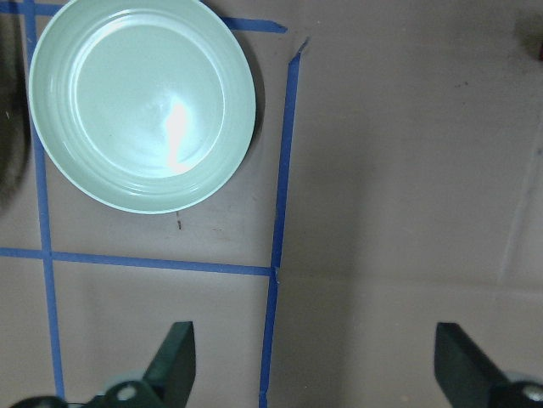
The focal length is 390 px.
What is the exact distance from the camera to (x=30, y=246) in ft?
1.337

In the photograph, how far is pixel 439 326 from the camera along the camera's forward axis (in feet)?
0.470

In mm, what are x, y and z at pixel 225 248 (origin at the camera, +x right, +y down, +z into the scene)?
(-52, 47, 409)

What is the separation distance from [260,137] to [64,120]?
18.1cm

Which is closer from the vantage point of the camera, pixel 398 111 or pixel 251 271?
pixel 398 111

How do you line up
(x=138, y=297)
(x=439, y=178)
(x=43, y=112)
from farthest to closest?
(x=138, y=297), (x=439, y=178), (x=43, y=112)

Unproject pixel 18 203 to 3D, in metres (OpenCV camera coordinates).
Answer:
(-0.259, 0.000, 0.395)

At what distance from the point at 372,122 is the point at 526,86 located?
0.147m

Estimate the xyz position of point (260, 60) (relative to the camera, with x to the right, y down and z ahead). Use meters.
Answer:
(-0.013, -0.130, 0.360)

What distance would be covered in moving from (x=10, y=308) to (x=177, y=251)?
19.9cm

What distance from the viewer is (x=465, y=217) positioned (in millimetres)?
401

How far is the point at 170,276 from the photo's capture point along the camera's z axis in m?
0.417

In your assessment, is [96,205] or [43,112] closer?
[43,112]

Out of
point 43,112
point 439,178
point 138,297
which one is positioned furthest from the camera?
point 138,297

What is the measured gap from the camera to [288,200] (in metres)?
0.395

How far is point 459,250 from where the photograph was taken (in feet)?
1.346

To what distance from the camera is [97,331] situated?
0.435 metres

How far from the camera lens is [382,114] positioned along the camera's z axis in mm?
373

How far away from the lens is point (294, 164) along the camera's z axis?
1.265 feet

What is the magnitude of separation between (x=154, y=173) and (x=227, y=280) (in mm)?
135

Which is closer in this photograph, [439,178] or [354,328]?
[439,178]

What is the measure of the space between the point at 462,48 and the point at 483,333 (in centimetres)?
30.4

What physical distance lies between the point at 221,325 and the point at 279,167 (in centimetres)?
18.8
